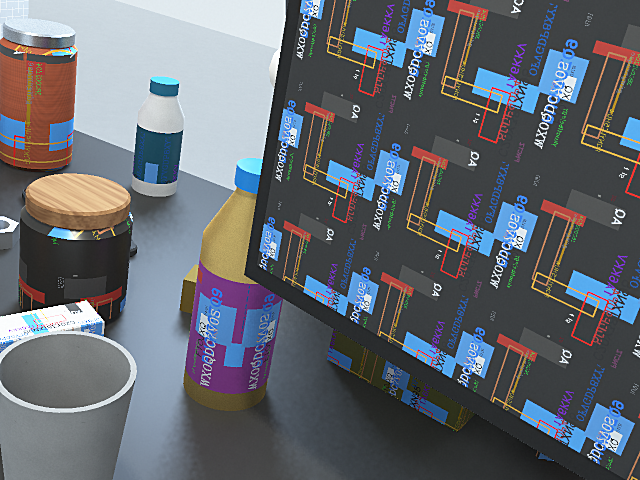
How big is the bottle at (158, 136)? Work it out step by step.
Real size: about 12.7 cm
Endpoints: (152, 195), (165, 77)
Size in the image = sqrt((165 - 152)^2 + (195 - 77)^2) = 119 px
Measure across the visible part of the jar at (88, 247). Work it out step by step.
Real size: about 7.9 cm
Endpoints: (20, 241), (129, 251)
Size in the image = sqrt((129 - 20)^2 + (251 - 241)^2) = 109 px
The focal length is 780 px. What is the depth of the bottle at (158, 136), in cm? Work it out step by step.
Depth = focal length * real size / size in the image = 780 * 12.7 / 119 = 83.2 cm
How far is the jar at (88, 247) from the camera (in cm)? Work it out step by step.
Depth = focal length * real size / size in the image = 780 * 7.9 / 109 = 56.5 cm
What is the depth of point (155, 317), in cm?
63.7
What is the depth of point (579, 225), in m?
0.33
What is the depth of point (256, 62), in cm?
503.1
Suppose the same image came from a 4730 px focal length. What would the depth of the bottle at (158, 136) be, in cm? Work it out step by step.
Depth = focal length * real size / size in the image = 4730 * 12.7 / 119 = 504.8 cm
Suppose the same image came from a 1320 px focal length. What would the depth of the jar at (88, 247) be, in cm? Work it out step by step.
Depth = focal length * real size / size in the image = 1320 * 7.9 / 109 = 95.7 cm
